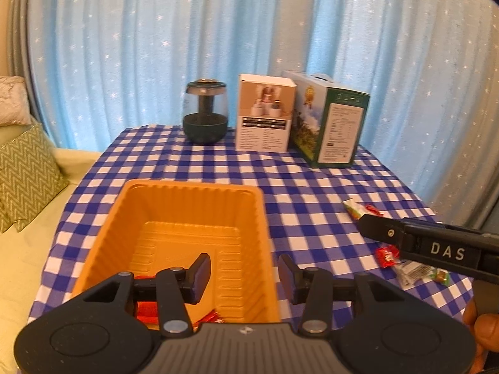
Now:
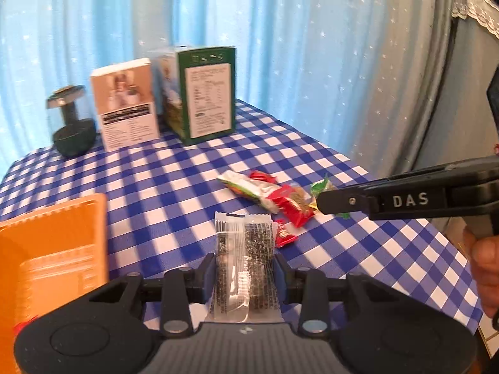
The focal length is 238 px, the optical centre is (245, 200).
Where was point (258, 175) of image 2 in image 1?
[372, 209]
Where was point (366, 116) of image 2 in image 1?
[448, 177]
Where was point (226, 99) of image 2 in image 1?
[352, 137]
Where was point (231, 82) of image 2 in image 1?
[360, 124]
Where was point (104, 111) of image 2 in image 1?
[246, 114]
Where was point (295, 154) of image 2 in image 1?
[396, 199]
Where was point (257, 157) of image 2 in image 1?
[369, 194]
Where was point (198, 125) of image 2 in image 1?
[326, 153]
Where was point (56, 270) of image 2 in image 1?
[188, 239]
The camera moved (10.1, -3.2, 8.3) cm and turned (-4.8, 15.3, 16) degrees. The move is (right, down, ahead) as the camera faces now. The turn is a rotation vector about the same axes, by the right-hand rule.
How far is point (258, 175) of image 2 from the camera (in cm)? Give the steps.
Same point in image 1: (372, 209)
Lens distortion: too large to triangulate
Estimated depth ≈ 38.8 cm
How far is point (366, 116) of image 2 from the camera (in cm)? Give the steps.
Same point in image 1: (448, 177)
Lens distortion: too large to triangulate
Estimated depth ≈ 101.5 cm
